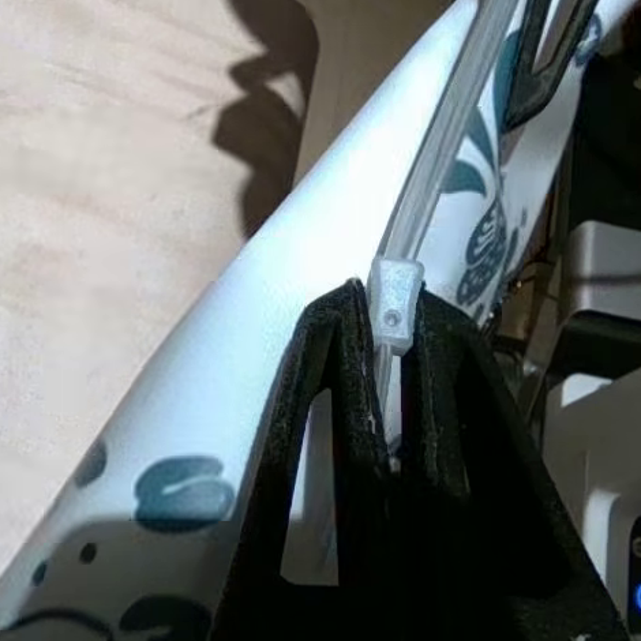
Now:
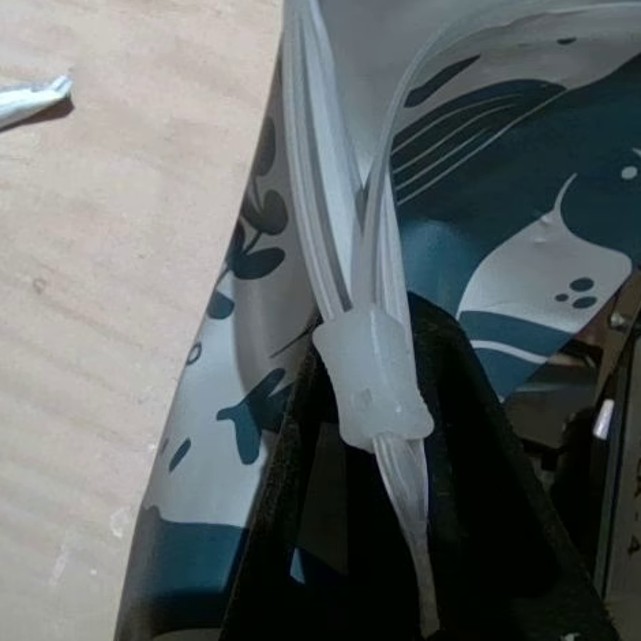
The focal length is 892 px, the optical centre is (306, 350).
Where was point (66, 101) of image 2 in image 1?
out of view
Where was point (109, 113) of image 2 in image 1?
out of view
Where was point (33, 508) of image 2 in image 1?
out of view
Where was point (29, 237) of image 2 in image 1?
out of view
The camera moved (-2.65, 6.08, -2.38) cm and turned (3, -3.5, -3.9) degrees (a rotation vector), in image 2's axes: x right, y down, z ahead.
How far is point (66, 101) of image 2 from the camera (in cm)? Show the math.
In image 1: out of view, so can't triangulate
Depth ≈ 32.5 cm
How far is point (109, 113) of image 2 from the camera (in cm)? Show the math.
In image 1: out of view, so can't triangulate
Depth ≈ 32.7 cm
